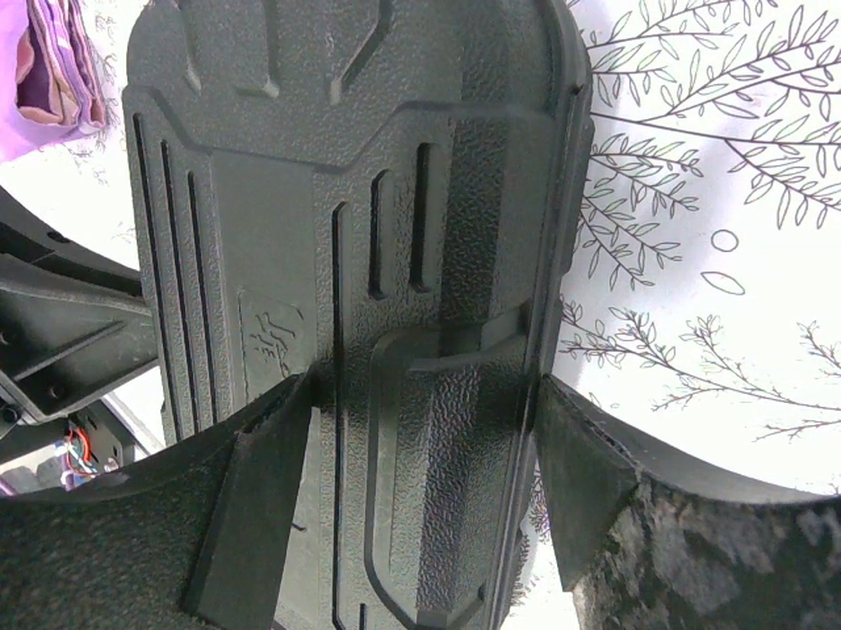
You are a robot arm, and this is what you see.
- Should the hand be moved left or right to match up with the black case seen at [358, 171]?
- left
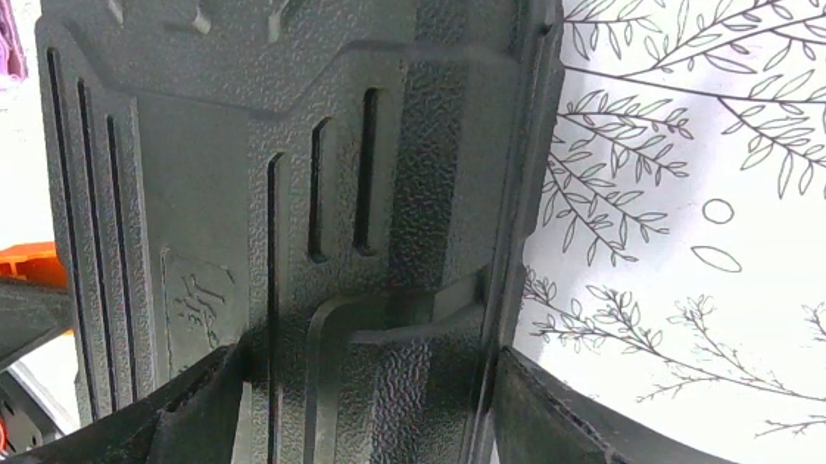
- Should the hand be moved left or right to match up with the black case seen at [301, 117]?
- left
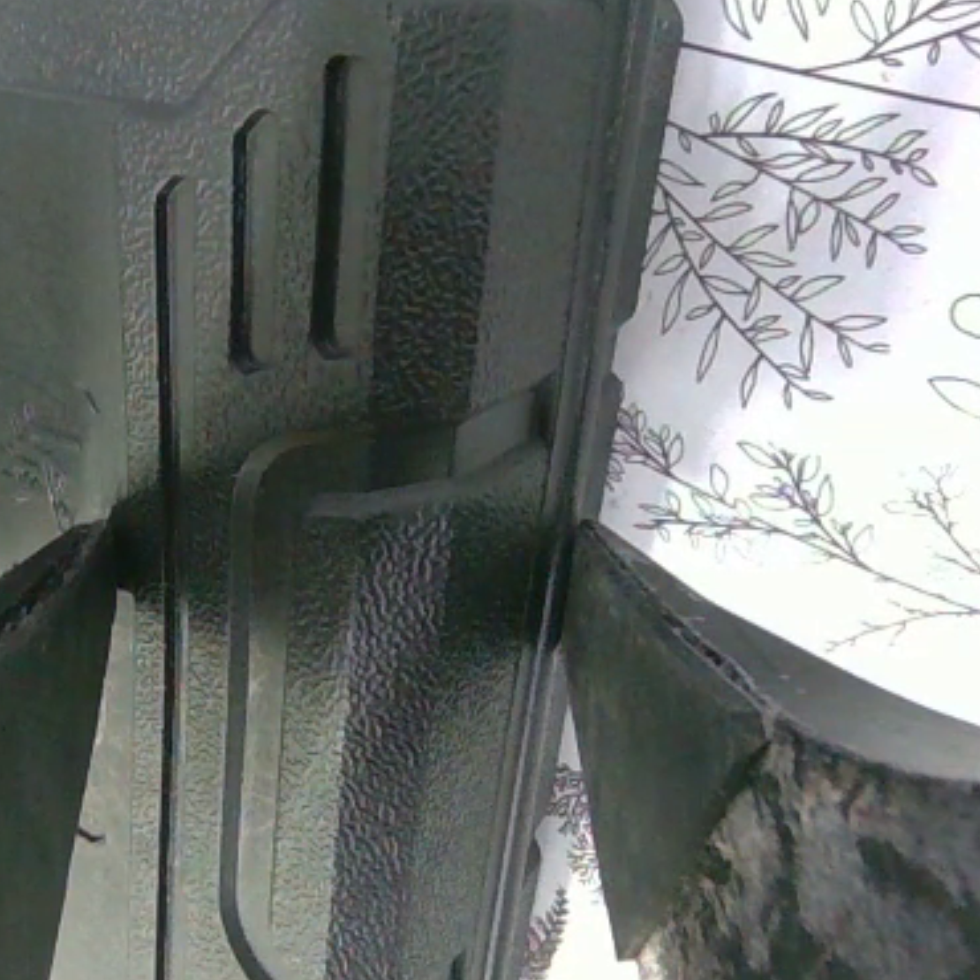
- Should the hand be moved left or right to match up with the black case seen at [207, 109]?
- left
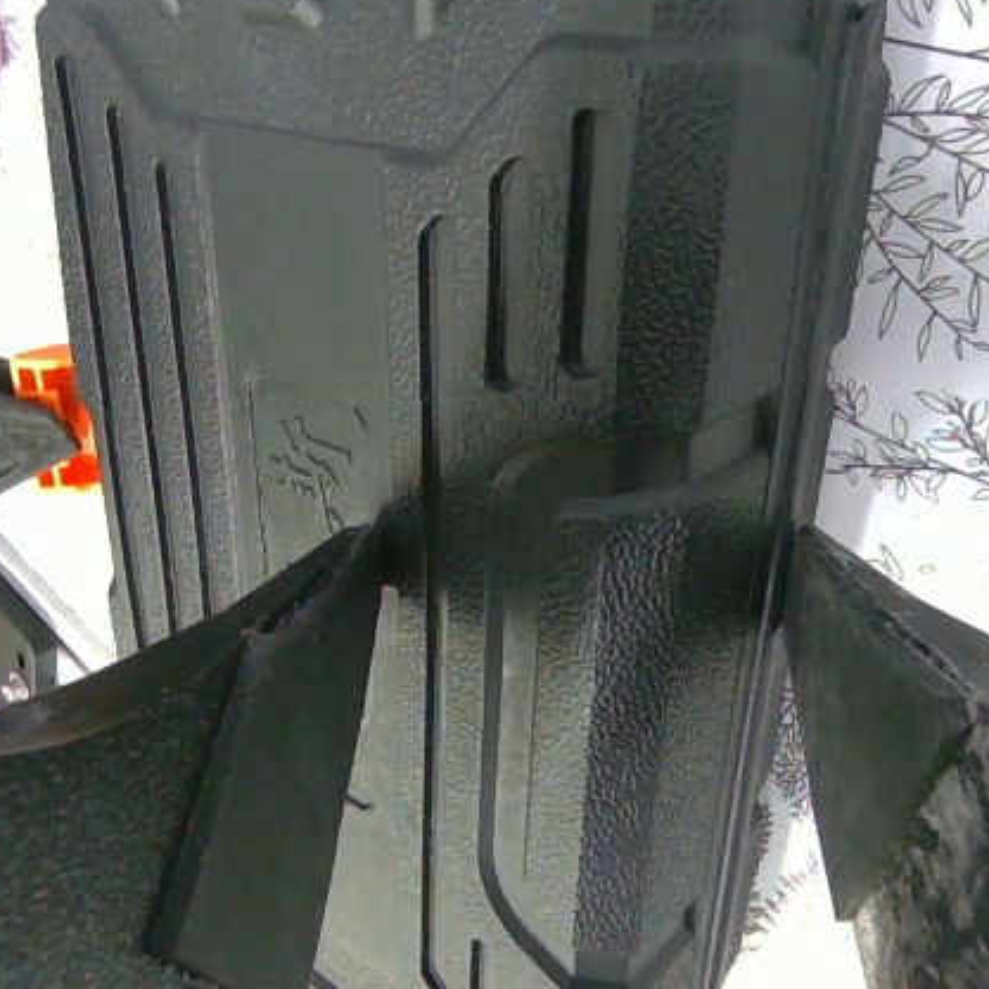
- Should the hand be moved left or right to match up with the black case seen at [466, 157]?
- left
